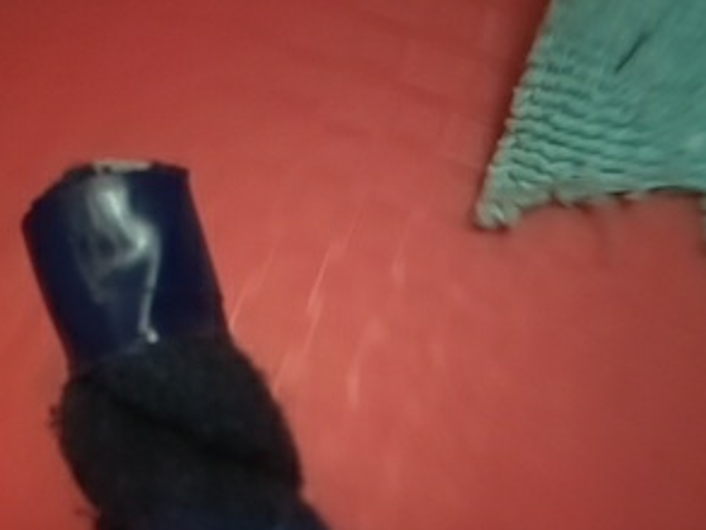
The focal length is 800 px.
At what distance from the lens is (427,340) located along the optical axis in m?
0.11

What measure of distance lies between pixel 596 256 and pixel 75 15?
8.3cm

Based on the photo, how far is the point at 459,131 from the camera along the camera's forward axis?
12.1 cm

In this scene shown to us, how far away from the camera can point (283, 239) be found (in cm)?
11.4

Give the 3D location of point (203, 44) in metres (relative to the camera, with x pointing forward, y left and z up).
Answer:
(0.119, 0.022, 0.032)

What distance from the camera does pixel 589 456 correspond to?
0.371ft

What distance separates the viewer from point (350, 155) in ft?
0.39

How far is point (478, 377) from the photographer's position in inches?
4.47

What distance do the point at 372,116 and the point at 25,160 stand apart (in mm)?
50

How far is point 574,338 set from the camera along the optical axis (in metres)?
0.12

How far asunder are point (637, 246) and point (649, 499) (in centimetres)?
3.5

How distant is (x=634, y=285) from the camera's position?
0.12 m

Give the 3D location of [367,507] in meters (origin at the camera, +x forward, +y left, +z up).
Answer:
(0.108, -0.003, -0.033)

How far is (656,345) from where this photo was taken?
0.385 feet

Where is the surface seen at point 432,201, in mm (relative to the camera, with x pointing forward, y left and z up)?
(118, -11, 9)

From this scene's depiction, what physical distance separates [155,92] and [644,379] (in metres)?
0.08

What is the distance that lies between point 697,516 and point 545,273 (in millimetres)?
40
